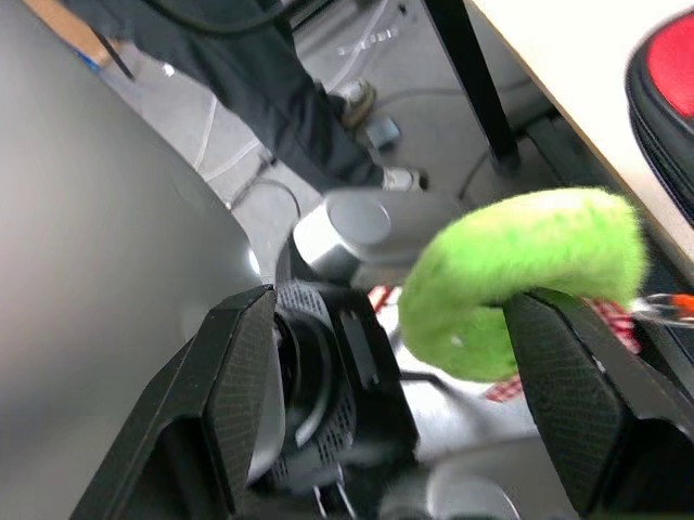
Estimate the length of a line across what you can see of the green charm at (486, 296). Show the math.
Real span ≈ 6.4 cm
Edge pixels: (406, 345), (635, 208)
Apparent span = sqrt((635 - 406)^2 + (345 - 208)^2) = 267 px
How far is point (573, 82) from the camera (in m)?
0.19
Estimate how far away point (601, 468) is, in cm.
6.5
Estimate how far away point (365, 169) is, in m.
1.02
